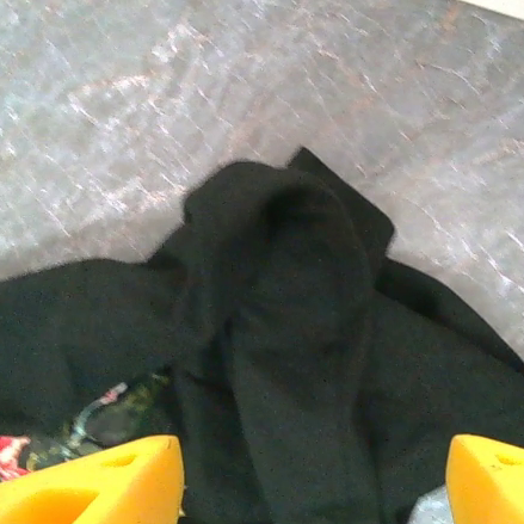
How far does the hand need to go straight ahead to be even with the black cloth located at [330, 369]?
about 9.4 centimetres
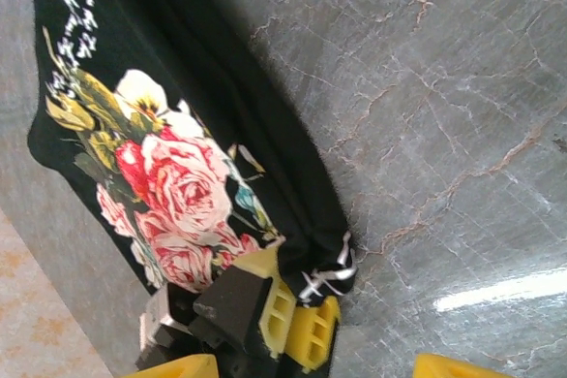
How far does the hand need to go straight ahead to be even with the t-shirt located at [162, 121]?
about 14.1 centimetres
